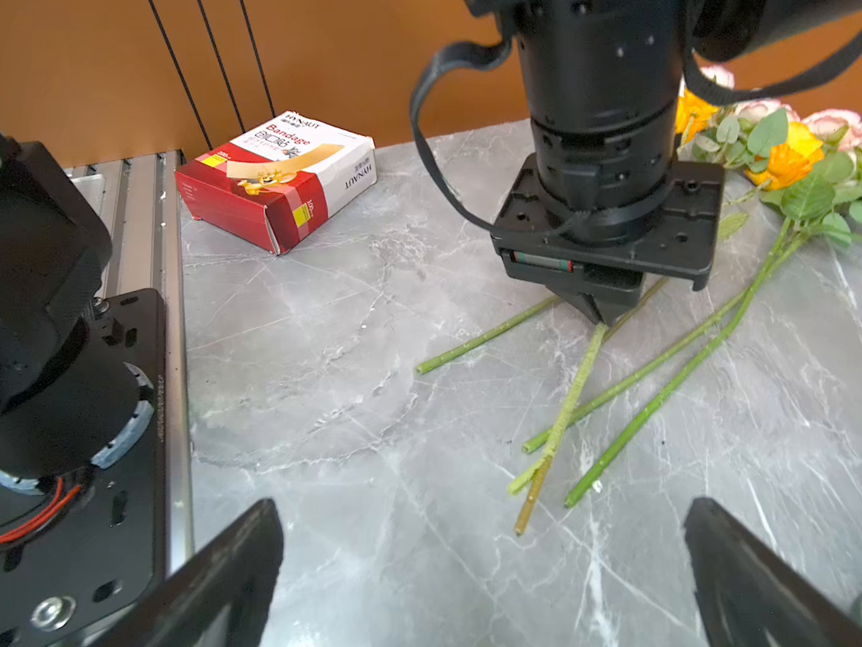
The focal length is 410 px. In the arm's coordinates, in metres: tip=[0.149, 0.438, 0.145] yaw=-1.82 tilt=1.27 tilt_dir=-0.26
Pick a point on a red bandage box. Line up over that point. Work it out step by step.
Red bandage box: at (268, 184)
Where the gripper would land: (464, 626)
Offset right in the image ≈ -0.169 m
Offset up in the image ≈ 0.262 m
Image right, in the arm's axes = (cos(yaw), sin(yaw)) = (cos(-1.82), sin(-1.82)) = (-0.247, -0.969)
Image up, in the arm's axes = (-sin(yaw), cos(yaw)) = (0.969, -0.247)
Move = offset right × image right + offset up × image up = -0.169 × (-0.247, -0.969) + 0.262 × (0.969, -0.247) = (0.296, 0.099) m
New position = tip + move = (0.149, 0.438) + (0.296, 0.099) = (0.445, 0.537) m
Length of the move = √(0.296² + 0.099²) = 0.312 m
Already lined up (within 0.02 m)? 0.312 ≥ 0.02, so no
